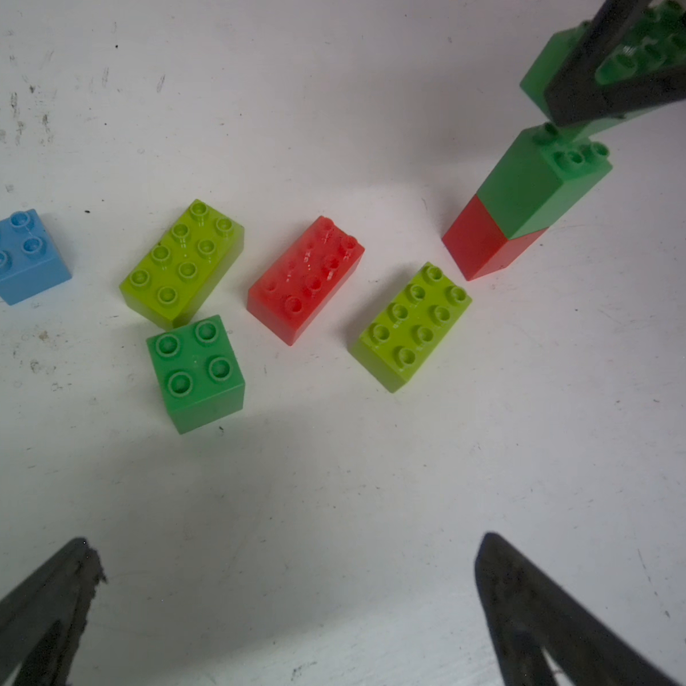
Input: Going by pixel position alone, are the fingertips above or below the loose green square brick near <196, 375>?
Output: The fingertips appear below the loose green square brick near <196, 375> in the frame.
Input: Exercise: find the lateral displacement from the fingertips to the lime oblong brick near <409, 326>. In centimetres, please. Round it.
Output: For the lime oblong brick near <409, 326>: 6 centimetres right.
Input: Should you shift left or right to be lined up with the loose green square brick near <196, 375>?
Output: Left, that's it.
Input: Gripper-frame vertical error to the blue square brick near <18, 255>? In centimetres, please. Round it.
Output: The TCP, moving up or down in the gripper frame to center on the blue square brick near <18, 255>, needs to go 4 centimetres up.
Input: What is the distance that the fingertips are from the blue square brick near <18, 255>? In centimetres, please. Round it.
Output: roughly 18 centimetres
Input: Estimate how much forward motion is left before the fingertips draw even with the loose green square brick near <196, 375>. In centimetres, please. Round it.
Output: Something like 7 centimetres.
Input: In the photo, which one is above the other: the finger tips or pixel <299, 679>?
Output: In the photo, the finger tips are above pixel <299, 679>.
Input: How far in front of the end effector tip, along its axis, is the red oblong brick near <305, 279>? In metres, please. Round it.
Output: 0.13 metres.
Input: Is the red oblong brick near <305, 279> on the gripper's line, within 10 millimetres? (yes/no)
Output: no
